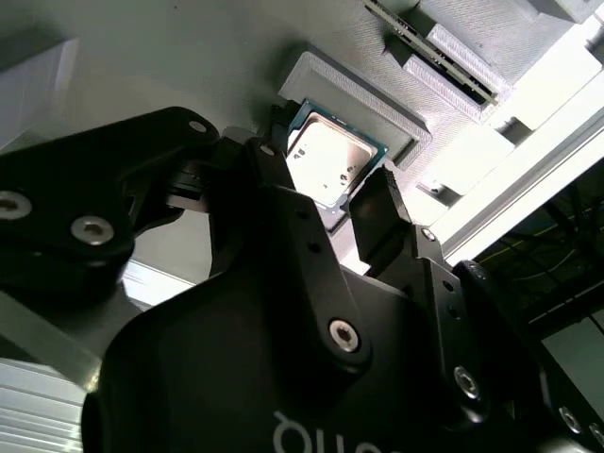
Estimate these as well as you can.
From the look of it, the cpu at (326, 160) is 14.4 centimeters from the camera.
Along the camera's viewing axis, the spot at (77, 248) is 6.3 centimeters out.
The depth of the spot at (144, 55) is 13.2 centimeters.
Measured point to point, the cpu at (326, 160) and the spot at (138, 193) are 7.4 centimeters apart.
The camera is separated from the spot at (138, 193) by 9.1 centimeters.
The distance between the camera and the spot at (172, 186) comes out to 10.6 centimeters.
